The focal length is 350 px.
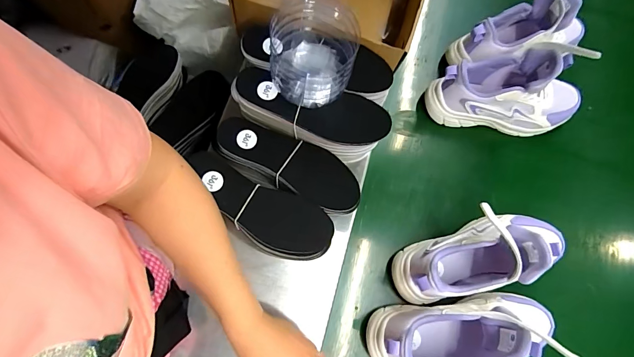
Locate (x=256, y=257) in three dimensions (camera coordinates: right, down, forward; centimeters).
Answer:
(-8.3, 10.8, 47.8)

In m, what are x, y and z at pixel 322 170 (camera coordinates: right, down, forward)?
(0.008, -0.011, 0.480)

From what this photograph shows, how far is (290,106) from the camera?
1.499ft

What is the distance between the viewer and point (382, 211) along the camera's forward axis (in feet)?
1.838

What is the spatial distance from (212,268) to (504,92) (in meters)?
0.470

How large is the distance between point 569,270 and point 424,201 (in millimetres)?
244

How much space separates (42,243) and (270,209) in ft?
0.928

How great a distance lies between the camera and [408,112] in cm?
60.0

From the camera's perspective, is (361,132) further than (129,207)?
Yes

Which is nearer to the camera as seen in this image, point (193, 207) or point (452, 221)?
point (193, 207)

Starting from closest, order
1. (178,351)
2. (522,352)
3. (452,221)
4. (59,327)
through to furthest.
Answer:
(59,327)
(522,352)
(178,351)
(452,221)

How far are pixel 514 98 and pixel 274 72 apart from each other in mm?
360

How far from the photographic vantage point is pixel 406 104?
1.992ft

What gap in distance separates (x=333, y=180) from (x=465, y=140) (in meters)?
0.270

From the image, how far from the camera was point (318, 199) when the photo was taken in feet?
1.526

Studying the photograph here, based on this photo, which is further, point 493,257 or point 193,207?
point 493,257

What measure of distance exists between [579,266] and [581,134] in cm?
23.1

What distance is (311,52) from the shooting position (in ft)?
1.550

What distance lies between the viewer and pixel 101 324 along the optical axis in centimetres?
21.8

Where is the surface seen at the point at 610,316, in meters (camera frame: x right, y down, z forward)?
(0.443, 0.208, 0.527)

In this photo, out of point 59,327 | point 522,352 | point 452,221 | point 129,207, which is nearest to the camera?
point 59,327

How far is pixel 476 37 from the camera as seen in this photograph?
542 millimetres

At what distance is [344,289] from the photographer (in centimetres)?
51.2
